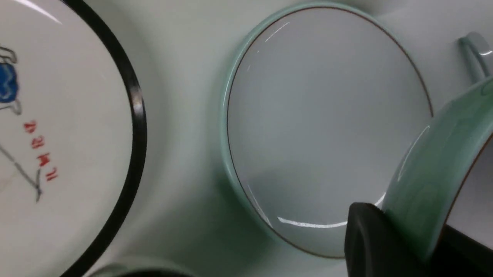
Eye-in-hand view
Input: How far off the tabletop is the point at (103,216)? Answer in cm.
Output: 1.5
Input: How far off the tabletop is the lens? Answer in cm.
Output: 22.3
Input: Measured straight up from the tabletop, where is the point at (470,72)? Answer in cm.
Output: 0.0
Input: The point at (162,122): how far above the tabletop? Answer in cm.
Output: 0.0
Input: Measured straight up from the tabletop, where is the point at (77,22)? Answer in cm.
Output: 2.0
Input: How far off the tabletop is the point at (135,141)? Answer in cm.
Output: 2.3
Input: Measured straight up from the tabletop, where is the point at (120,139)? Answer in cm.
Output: 1.6
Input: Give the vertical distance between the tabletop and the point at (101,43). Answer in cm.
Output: 2.2
